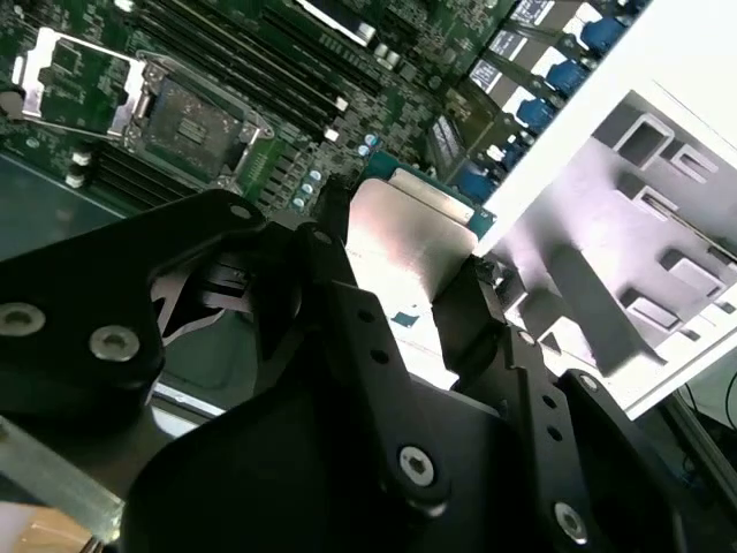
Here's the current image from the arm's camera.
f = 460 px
Measured from the camera, the closer of the lid at (402,248) and pixel (570,120) is the lid at (402,248).
Pixel (191,434) lies at roughly sixty-two millimetres from the camera.
Seen from the camera, pixel (433,476) lies at a depth of sixty-two millimetres.
Relative to the camera, pixel (417,471) sits at a depth of sixty-two millimetres.
The nearer to the camera, of pixel (415,516) and pixel (670,169), is pixel (415,516).
The depth of pixel (447,433) is seventy-eight millimetres.
